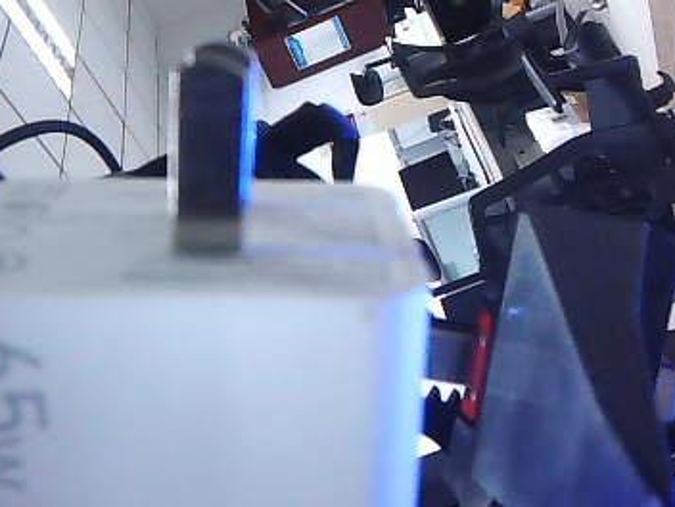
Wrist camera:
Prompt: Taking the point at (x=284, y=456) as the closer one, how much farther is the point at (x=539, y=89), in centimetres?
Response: 285.7 centimeters behind.

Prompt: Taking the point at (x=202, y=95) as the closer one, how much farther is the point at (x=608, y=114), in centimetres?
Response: 261.3 centimeters behind.

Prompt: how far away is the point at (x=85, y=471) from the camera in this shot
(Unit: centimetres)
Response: I'd estimate 7.2 centimeters.

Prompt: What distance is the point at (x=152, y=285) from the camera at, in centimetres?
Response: Around 6.9 centimeters.

